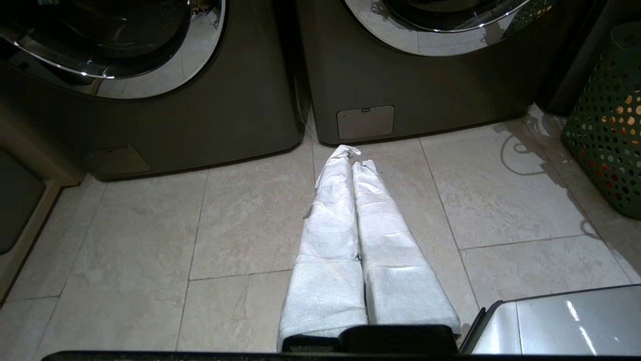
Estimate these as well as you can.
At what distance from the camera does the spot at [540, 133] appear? 97.9 centimetres.
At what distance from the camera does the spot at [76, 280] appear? 84.1 centimetres.
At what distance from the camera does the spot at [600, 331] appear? 42.9 centimetres.
